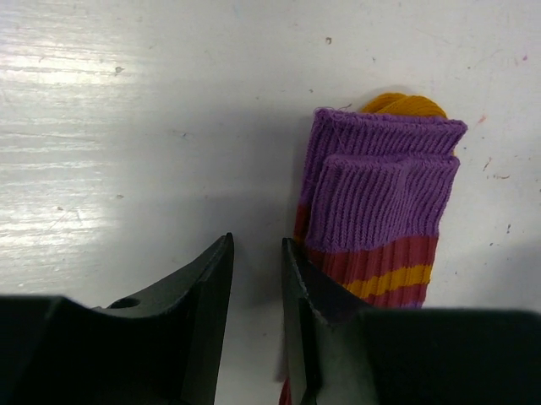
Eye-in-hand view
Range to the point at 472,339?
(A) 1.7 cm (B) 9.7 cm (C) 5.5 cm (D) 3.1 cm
(D) 3.1 cm
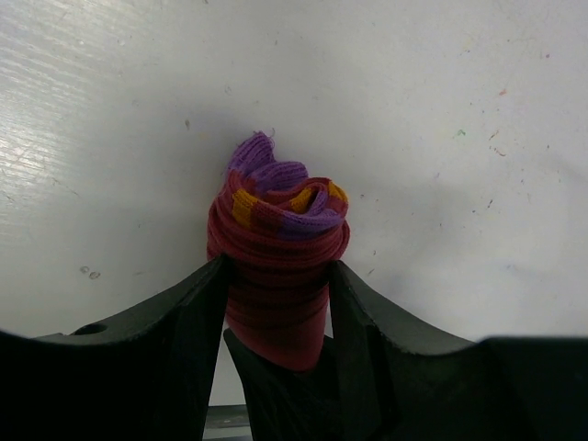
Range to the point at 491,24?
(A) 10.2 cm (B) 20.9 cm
(B) 20.9 cm
